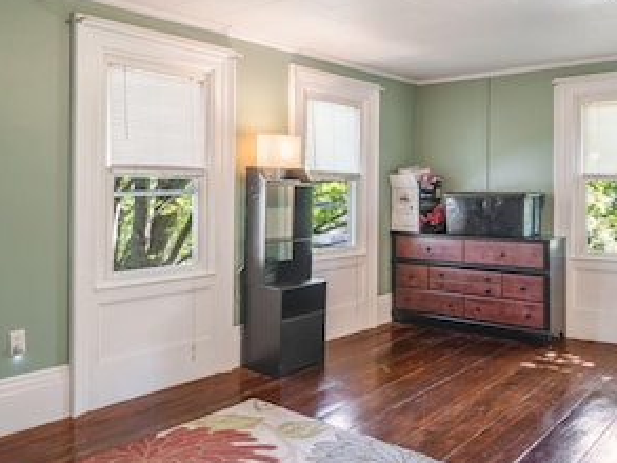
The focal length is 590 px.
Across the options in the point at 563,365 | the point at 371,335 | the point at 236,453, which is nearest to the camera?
the point at 236,453

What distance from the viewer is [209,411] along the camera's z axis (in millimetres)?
3566

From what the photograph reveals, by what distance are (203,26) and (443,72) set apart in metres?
2.55

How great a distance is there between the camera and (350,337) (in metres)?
5.25

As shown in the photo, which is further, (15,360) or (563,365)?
(563,365)

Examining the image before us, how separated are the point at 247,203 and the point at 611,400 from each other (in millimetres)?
2761

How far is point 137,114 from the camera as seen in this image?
3798mm

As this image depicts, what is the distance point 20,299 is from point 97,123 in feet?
3.54

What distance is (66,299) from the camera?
11.6 feet

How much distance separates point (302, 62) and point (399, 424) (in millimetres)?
2923

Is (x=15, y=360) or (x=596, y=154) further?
(x=596, y=154)

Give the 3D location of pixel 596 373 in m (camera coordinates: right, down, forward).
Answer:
(2.05, 1.00, 4.12)

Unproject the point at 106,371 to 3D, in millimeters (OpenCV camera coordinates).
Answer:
(-1198, 832, 3717)

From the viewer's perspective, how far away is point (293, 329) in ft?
14.0

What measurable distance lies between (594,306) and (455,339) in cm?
123

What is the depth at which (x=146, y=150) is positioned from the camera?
12.6 feet

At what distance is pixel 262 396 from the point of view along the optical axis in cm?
380

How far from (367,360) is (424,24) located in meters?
2.48

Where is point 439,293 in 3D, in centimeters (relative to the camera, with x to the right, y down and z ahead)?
(123, 57, 549)

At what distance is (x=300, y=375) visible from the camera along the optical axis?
421 cm

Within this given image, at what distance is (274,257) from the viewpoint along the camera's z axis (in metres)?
4.55

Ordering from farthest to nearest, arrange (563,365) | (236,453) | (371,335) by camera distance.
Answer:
(371,335)
(563,365)
(236,453)

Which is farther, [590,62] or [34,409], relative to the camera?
[590,62]
